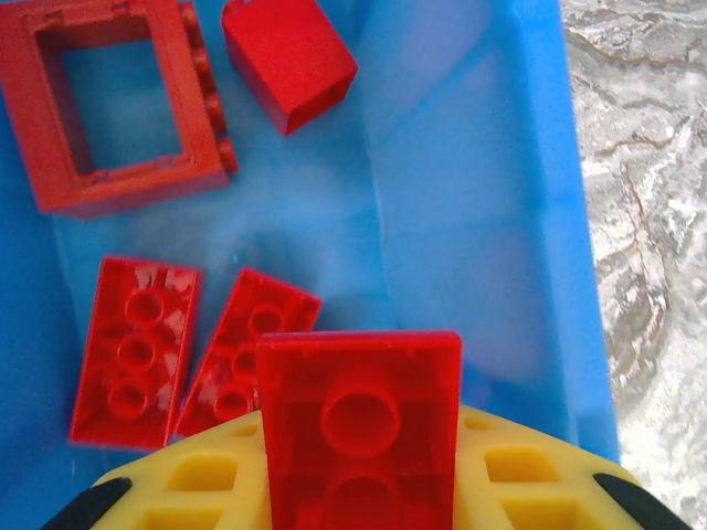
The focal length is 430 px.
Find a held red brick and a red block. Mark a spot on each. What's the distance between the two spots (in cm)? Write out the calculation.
Held red brick: at (359, 420), depth ≈ 6.1 cm
Red block: at (289, 61), depth ≈ 14.7 cm
Offset across the image ≈ 9.5 cm
Depth offset = 14.7 - 6.1 = 8.6 cm
Total distance = sqrt(offset across the image^2 + depth offset^2) = sqrt(9.5^2 + 8.6^2) = 12.8 cm
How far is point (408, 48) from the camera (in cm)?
13.3
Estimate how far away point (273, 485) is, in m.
0.06
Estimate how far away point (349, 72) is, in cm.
15.2
